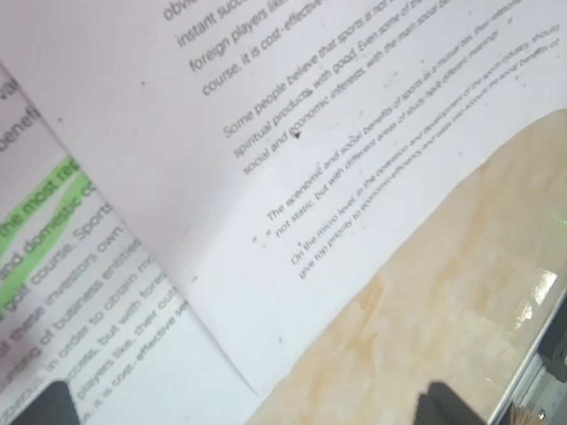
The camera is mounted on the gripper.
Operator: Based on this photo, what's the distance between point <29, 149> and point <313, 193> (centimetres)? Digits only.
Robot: 8.3
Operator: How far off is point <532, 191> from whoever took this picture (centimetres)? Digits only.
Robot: 24.5
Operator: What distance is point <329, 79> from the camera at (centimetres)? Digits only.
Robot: 12.4
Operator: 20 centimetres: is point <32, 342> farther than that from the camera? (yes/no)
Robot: no
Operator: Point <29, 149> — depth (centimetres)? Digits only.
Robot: 8.3
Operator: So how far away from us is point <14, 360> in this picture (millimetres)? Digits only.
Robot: 98
